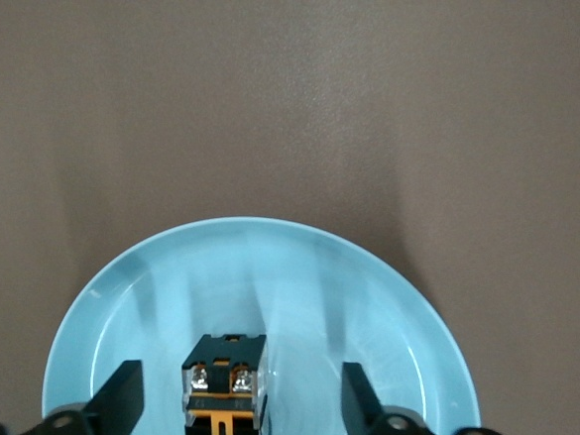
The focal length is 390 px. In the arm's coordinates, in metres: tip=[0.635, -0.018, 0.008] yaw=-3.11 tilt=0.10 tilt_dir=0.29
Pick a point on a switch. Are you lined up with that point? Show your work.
Switch: at (227, 399)
Going straight down, the gripper lands at: (241, 387)
Offset right in the image ≈ -0.002 m
Offset up in the image ≈ 0.004 m
Image right, in the arm's axes = (cos(yaw), sin(yaw)) = (cos(-3.11), sin(-3.11)) = (-1.000, -0.032)
Image up, in the arm's axes = (-sin(yaw), cos(yaw)) = (0.032, -1.000)
Move = offset right × image right + offset up × image up = -0.002 × (-1.000, -0.032) + 0.004 × (0.032, -1.000) = (0.002, -0.004) m
Goal = tip + move = (0.635, -0.018) + (0.002, -0.004) = (0.637, -0.022) m
Length of the move = √(0.002² + (-0.004)²) = 0.004 m
Lined up (within 0.02 m)? 0.004 < 0.02, so yes
